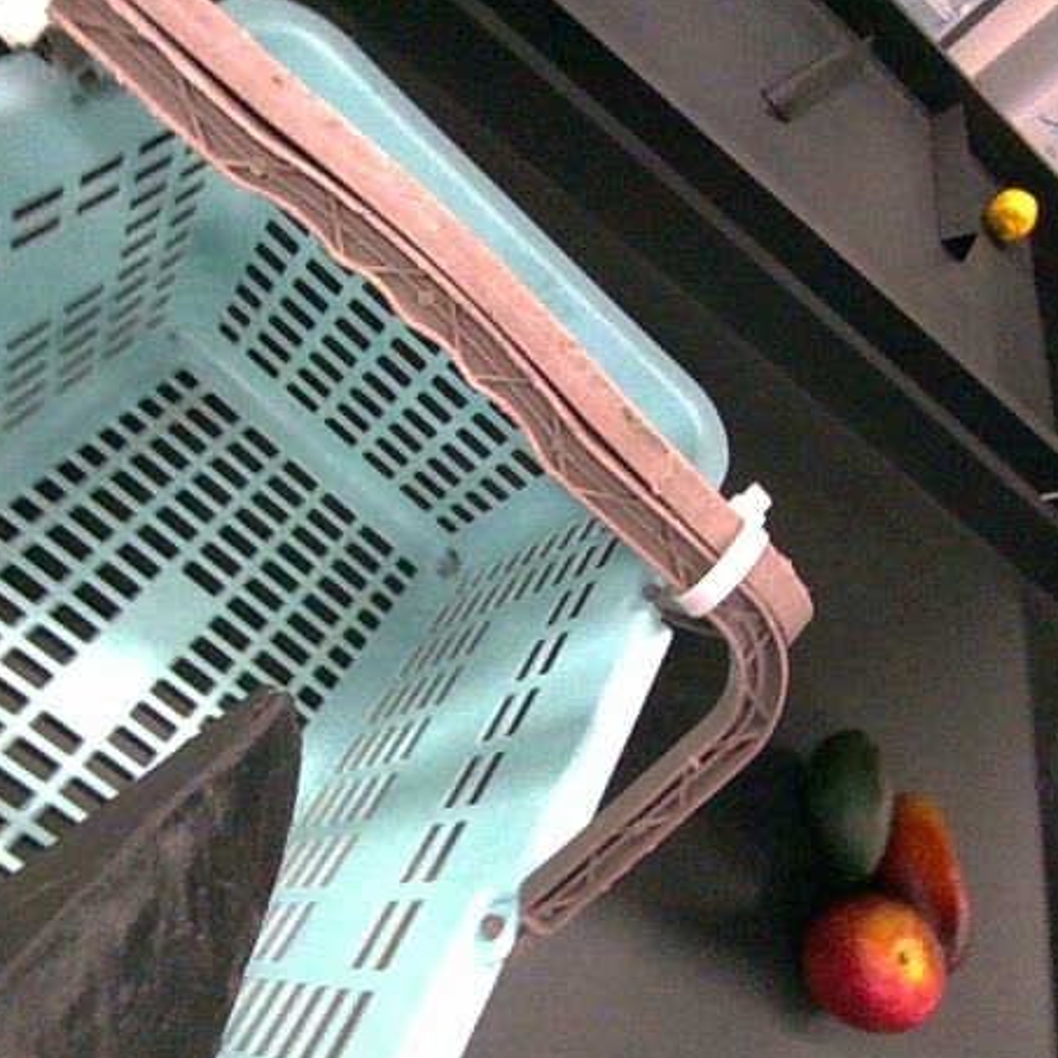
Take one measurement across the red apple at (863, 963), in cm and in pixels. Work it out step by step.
True size ≈ 8.3 cm
Opposite edges: (804, 963), (944, 963)
Size in the image = 944 − 804 = 140 px
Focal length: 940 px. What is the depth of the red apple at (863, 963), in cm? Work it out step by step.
Distance = focal length × true size ÷ size in the image = 940 × 8.3 ÷ 140 = 55.7 cm
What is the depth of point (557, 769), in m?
0.307
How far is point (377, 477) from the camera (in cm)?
52.2
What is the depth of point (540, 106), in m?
0.725
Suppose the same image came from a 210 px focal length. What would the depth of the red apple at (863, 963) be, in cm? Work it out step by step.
Distance = focal length × true size ÷ size in the image = 210 × 8.3 ÷ 140 = 12.5 cm
